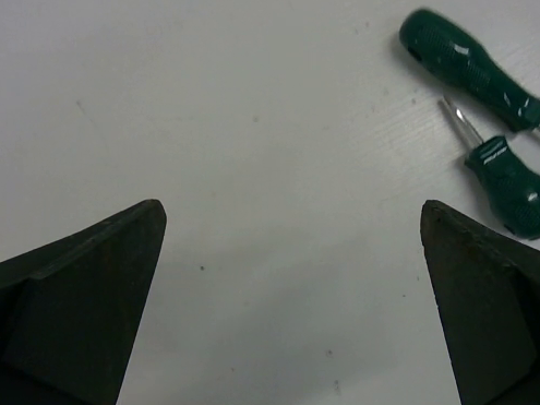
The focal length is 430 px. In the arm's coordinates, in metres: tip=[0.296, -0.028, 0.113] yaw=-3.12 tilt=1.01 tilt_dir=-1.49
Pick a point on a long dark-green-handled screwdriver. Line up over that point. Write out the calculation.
Long dark-green-handled screwdriver: at (447, 50)
Going straight down, the gripper lands at: (315, 211)
Offset right in the image ~ 0.077 m
Offset up in the image ~ 0.088 m
Image right, in the arm's axes = (cos(yaw), sin(yaw)) = (cos(-3.12), sin(-3.12)) = (-1.000, -0.022)
Image up, in the arm's axes = (-sin(yaw), cos(yaw)) = (0.022, -1.000)
Move = offset right * image right + offset up * image up = 0.077 * (-1.000, -0.022) + 0.088 * (0.022, -1.000) = (-0.075, -0.090) m
Target = tip + move = (0.296, -0.028) + (-0.075, -0.090) = (0.221, -0.118) m
Length of the move = sqrt((-0.075)**2 + (-0.090)**2) = 0.117 m
Lined up already (within 0.02 m)? 0.117 >= 0.02, so no
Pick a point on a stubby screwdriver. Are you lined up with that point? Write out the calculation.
Stubby screwdriver: at (523, 198)
Going straight down, the gripper lands at: (315, 211)
Offset right in the image ~ 0.114 m
Offset up in the image ~ 0.007 m
Image right, in the arm's axes = (cos(yaw), sin(yaw)) = (cos(-3.12), sin(-3.12)) = (-1.000, -0.022)
Image up, in the arm's axes = (-sin(yaw), cos(yaw)) = (0.022, -1.000)
Move = offset right * image right + offset up * image up = 0.114 * (-1.000, -0.022) + 0.007 * (0.022, -1.000) = (-0.114, -0.010) m
Target = tip + move = (0.296, -0.028) + (-0.114, -0.010) = (0.182, -0.038) m
Length of the move = sqrt((-0.114)**2 + (-0.010)**2) = 0.114 m
Lined up (within 0.02 m)? 0.114 >= 0.02, so no
